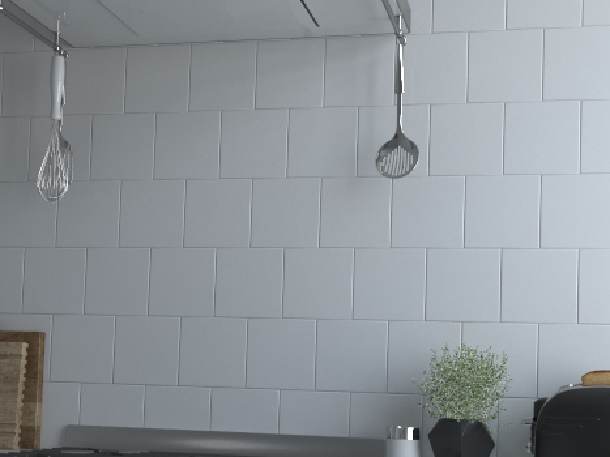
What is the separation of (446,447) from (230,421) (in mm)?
550

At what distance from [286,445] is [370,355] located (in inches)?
11.2

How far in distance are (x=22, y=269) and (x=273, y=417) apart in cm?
74

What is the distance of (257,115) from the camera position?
2.80 metres

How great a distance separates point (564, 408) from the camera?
2343mm

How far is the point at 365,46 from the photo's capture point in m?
2.77

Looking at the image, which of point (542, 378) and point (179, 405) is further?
point (179, 405)

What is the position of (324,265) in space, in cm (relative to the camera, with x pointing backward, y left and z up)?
(-271, -5, -9)

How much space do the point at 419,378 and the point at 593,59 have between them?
81cm

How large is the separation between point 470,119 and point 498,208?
0.70 ft

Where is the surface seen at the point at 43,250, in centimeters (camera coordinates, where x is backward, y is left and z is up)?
(-287, 65, -5)

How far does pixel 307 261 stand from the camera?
2722mm

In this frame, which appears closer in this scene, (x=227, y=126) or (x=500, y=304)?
(x=500, y=304)

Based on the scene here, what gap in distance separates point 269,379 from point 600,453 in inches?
30.8

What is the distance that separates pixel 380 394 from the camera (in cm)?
264

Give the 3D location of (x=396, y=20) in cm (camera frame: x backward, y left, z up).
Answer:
(-263, -20, 46)

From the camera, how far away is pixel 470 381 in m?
2.45

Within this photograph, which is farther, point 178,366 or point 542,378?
point 178,366

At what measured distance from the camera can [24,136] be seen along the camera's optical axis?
292cm

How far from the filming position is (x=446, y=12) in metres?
2.74

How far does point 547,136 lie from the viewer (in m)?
2.65
